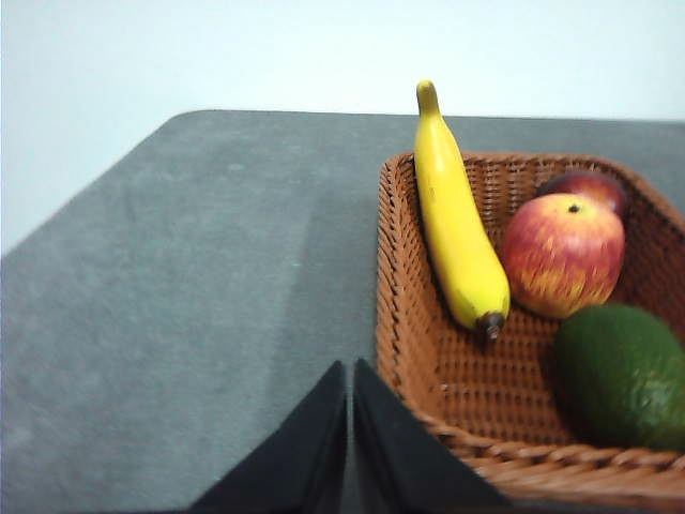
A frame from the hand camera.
### The banana located at (459, 225) — how wide is it in reality?
0.039m.

### Please tell me the depth of the basket located at (398, 322) as seen from the camera.
0.226m.

### Give me the depth of the banana located at (459, 225).
0.320m.

### For this photo, is the avocado located at (621, 375) or the apple located at (564, 256) closer to the camera?
The avocado.

